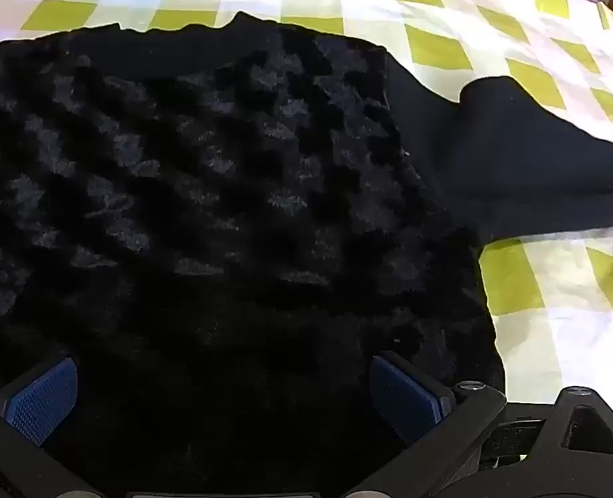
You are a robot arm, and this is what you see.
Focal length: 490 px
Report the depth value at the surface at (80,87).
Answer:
30.7 cm
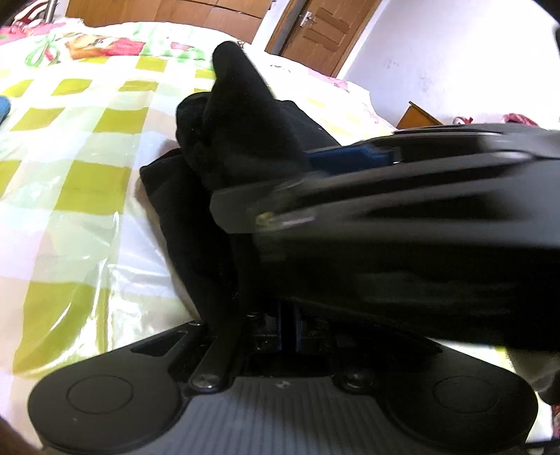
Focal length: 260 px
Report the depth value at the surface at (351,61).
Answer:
242.4 cm
